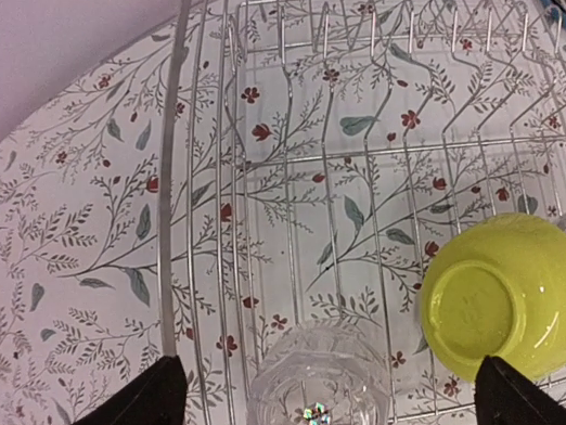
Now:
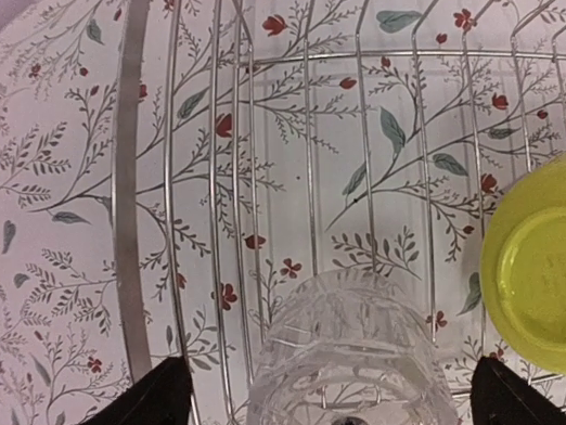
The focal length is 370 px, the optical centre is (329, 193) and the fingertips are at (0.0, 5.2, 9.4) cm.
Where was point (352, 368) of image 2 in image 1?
[316, 368]
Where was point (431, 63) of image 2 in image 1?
[383, 158]
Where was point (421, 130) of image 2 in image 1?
[376, 212]
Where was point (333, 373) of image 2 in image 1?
[305, 374]
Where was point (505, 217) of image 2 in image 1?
[433, 271]
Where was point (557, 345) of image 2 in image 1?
[476, 360]
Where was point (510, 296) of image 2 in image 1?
[439, 328]
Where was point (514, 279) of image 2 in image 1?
[441, 315]
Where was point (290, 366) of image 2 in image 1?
[275, 370]
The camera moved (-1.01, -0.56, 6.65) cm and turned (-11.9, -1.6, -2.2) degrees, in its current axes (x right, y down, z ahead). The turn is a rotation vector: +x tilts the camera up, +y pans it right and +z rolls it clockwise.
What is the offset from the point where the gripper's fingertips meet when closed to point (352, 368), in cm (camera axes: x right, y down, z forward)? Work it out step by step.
In image 1: (316, 368)
Lens distortion: significant, but it mostly cancels in the depth
With the camera's turn undone = (316, 368) rotated by (11.9, 1.6, 2.2) degrees = (322, 281)
Parallax in y = 281 − 368 = -87 px
Pixels from centre = 281 − 193 = 88 px
Depth = (focal length × move down − pixels from centre × move ahead) / parallax = (370 × (-0.56) − 88 × 6.65) / (-87) = (-207.2 − 585.2) / (-87) = -792.4 / (-87) = 9.1 cm
Right of the camera ≈ 0.6 cm
Down from the camera ≈ 4.7 cm
From the fingertips = (right, down, depth) − fingertips = (0.6, 4.7, 9.1) − (0.0, 5.2, 9.4) = (0.6, -0.5, -0.3) cm
Between the fingers? yes
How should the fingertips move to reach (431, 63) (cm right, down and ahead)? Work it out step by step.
In image 1: (383, 158)
Lens distortion: too large to triangulate
Estimated depth ≈ 21.7 cm
Right of the camera ≈ 6.4 cm
Down from the camera ≈ -8.2 cm
From the fingertips = (right, down, depth) − fingertips = (6.4, -8.2, 21.7) − (0.0, 5.2, 9.4) = (6.4, -13.4, 12.3) cm
Between the fingers? no
